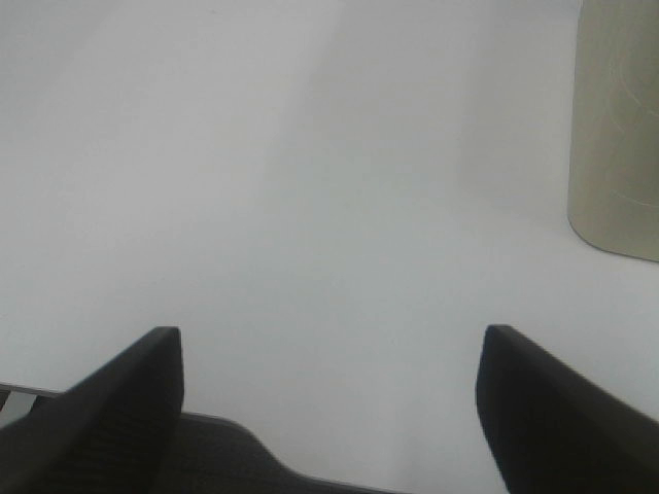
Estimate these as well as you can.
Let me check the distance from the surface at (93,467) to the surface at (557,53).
53.9 cm.
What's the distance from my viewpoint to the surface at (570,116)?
45.8 cm.
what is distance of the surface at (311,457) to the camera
31.0 cm.
